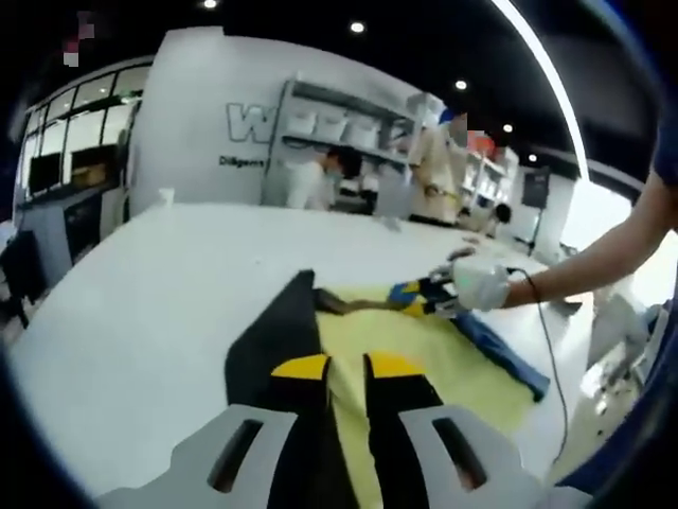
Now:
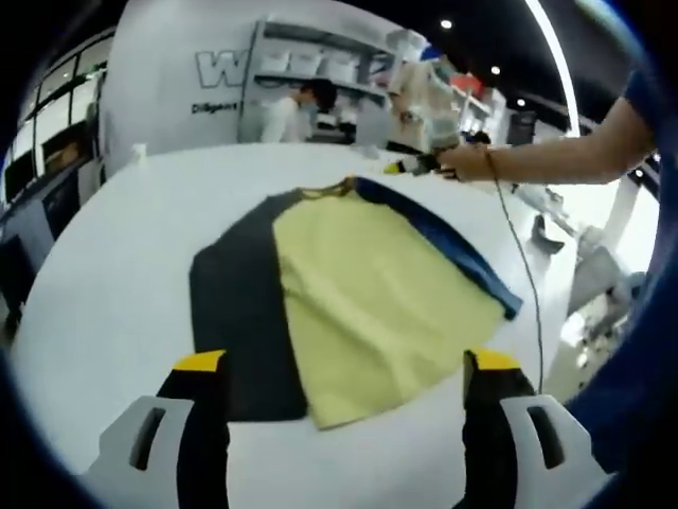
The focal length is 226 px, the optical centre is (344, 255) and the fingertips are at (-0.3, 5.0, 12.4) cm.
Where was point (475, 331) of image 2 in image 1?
[503, 415]
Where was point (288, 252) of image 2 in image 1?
[333, 354]
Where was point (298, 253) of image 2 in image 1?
[341, 355]
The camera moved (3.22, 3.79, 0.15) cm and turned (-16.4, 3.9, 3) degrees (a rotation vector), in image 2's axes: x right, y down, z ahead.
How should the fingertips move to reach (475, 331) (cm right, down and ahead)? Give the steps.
Same point in image 1: (503, 415)
Lens distortion: too large to triangulate
Estimated depth: about 24.5 cm
Right of the camera: about 16.9 cm
Down from the camera: about 9.9 cm
From the fingertips = (right, down, depth) - fingertips = (16.9, 9.9, 24.5) - (-0.3, 5.0, 12.4) = (17.2, 4.9, 12.1) cm
If I closed now, would that point be between the fingertips? no
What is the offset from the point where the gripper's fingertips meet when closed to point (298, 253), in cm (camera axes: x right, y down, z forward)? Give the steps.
Same point in image 1: (341, 355)
Lens distortion: too large to triangulate
Estimated depth: about 28.7 cm
Right of the camera = (x - centre x) * depth / focal length = (298 - 344) * 28.7 / 226 = -5.8 cm
Down from the camera = (y - centre y) * depth / focal length = (253 - 255) * 28.7 / 226 = -0.3 cm
From the fingertips = (right, down, depth) - fingertips = (-5.8, -0.3, 28.7) - (-0.3, 5.0, 12.4) = (-5.5, -5.3, 16.3) cm
If I closed now, would that point be between the fingertips? no
